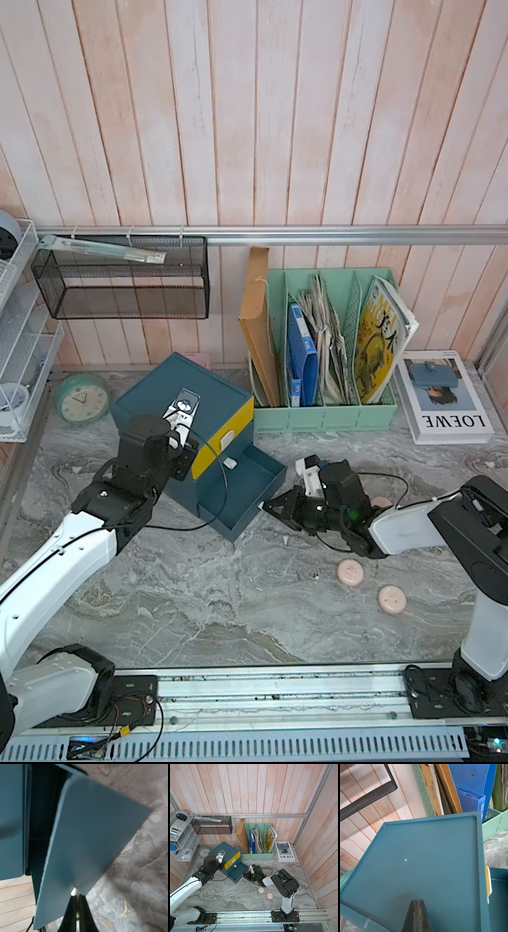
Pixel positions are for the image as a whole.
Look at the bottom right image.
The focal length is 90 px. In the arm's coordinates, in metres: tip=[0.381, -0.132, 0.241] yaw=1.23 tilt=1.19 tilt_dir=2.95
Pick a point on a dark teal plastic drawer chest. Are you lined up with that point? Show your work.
Dark teal plastic drawer chest: pixel (416, 858)
Spot straight below the gripper: (419, 904)
Offset right in the image ≈ -0.004 m
Offset up in the image ≈ 0.057 m
Image right, in the arm's axes = (cos(yaw), sin(yaw)) = (cos(1.23), sin(1.23)) = (0.334, 0.942)
Image up, in the arm's axes = (-sin(yaw), cos(yaw)) = (-0.942, 0.334)
Move = offset right * image right + offset up * image up = -0.004 * (0.334, 0.942) + 0.057 * (-0.942, 0.334) = (-0.055, 0.015) m
New position = tip + move = (0.381, -0.132) + (-0.055, 0.015) = (0.326, -0.117) m
Length of the move = sqrt((-0.055)^2 + 0.015^2) = 0.057 m
Lined up (within 0.02 m)? 0.057 >= 0.02, so no
